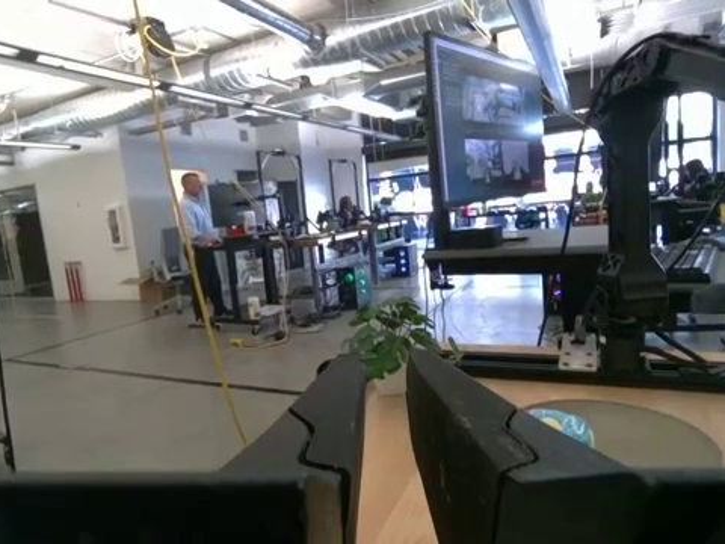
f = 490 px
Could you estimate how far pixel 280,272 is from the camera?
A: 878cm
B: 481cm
B
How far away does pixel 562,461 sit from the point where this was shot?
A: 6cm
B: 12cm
A
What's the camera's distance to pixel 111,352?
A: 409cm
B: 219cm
A
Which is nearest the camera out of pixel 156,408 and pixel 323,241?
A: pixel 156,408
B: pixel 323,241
A
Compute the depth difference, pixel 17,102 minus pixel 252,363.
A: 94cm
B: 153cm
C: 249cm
B
